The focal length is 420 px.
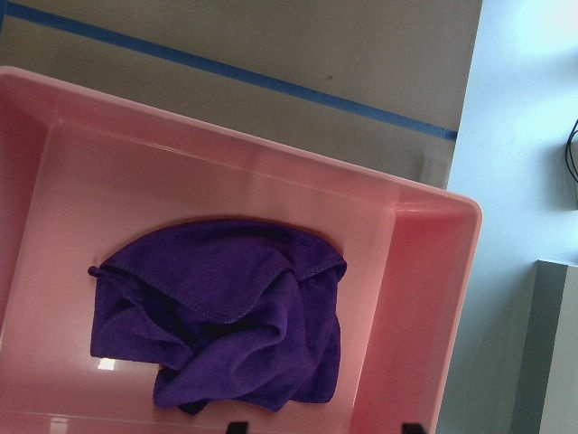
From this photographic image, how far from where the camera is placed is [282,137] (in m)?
0.367

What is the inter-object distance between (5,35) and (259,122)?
0.198 m

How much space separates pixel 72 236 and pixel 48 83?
137 mm

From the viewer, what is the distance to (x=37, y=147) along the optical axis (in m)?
0.300

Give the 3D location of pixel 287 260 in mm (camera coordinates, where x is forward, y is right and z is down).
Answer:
(346, -1, 38)

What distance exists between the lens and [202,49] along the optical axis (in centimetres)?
34.3

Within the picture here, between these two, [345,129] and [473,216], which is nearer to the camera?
[473,216]

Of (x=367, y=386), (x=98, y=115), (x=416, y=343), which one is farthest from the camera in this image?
(x=367, y=386)

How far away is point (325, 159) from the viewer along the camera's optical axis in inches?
10.55

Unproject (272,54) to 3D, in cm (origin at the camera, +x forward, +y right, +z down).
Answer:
(36.0, -1.5, -13.9)

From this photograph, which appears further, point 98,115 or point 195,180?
point 195,180

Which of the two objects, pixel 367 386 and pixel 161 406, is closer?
pixel 161 406

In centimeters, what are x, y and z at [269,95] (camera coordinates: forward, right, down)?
(36.2, -1.7, -10.4)

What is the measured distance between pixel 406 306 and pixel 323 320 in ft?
0.236

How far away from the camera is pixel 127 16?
32.6 centimetres

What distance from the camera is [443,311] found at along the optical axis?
1.034ft

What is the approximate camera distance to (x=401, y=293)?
36.5 cm

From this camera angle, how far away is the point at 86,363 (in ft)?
1.083

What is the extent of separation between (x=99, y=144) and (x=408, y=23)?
299 millimetres

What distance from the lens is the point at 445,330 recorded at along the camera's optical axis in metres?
0.309

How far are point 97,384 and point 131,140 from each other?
0.197 metres

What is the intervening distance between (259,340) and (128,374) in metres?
0.114

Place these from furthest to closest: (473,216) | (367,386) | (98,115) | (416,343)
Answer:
(367,386) → (416,343) → (473,216) → (98,115)
